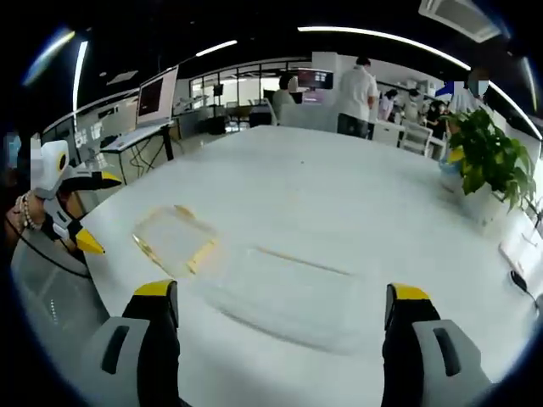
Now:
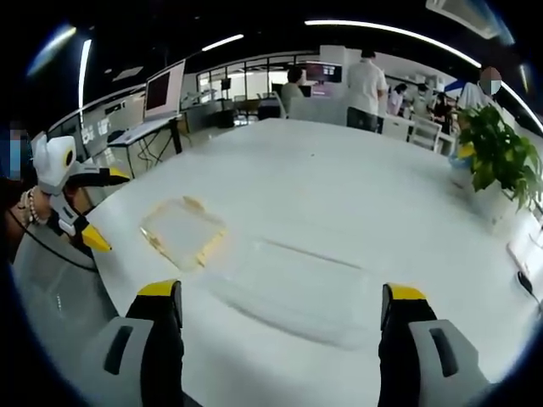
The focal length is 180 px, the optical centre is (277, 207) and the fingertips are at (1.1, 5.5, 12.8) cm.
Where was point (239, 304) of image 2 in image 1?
[231, 311]
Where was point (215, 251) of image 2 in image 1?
[206, 259]
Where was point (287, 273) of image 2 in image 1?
[278, 280]
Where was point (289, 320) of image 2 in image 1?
[282, 327]
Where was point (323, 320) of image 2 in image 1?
[316, 326]
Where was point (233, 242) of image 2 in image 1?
[224, 249]
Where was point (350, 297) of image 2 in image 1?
[342, 303]
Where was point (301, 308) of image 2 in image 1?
[293, 314]
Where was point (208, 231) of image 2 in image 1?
[199, 238]
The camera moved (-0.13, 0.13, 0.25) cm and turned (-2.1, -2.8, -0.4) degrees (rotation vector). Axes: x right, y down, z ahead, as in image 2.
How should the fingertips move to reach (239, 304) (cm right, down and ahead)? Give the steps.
In image 1: (231, 311)
Lens distortion: too large to triangulate
Depth ≈ 17.9 cm
Right of the camera ≈ -4.3 cm
Down from the camera ≈ 11.0 cm
Offset = (right, down, depth) − fingertips = (-4.3, 11.0, 17.9) − (1.1, 5.5, 12.8) = (-5.4, 5.5, 5.1) cm
Is that point where the fingertips would close? no
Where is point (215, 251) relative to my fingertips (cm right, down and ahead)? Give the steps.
In image 1: (206, 259)
Lens distortion: small
Without the rotation = (206, 259) rotated by (2.1, 2.8, 0.4) degrees = (216, 251)
Disparity in x = 216 − 215 = 1 px, too small to triangulate
Depth ≈ 24.1 cm
Right of the camera ≈ -8.9 cm
Down from the camera ≈ 6.3 cm
Offset = (right, down, depth) − fingertips = (-8.9, 6.3, 24.1) − (1.1, 5.5, 12.8) = (-10.0, 0.8, 11.3) cm
Is that point where the fingertips would close? no
